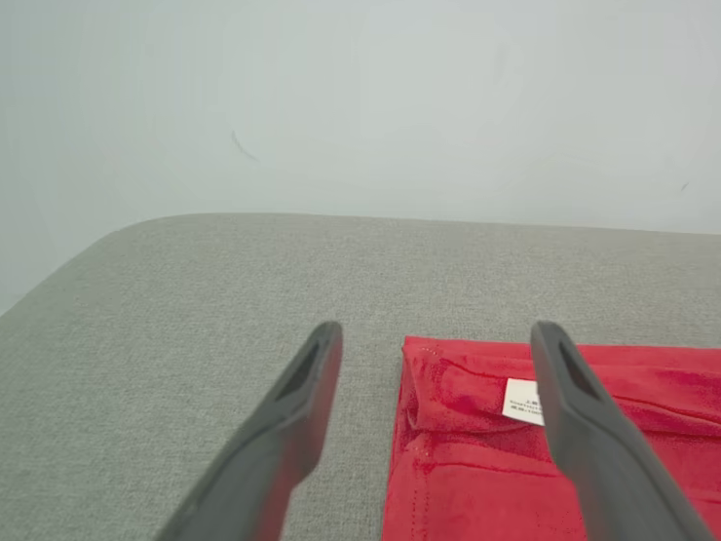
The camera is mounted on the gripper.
What's the distance between the spot at (145, 75) and the label near (521, 400) (centimetres)? 57.9
What's the distance between the spot at (34, 392) and the spot at (71, 405) (centimetres)? 3.0
What's the distance between the spot at (301, 251) and the spot at (457, 509) (centimetres)? 25.5
What's the distance between the spot at (547, 365) and the spot at (8, 177) (centimetres)? 78.4
Say the depth of the spot at (34, 392). (Unit: centimetres) 28.0
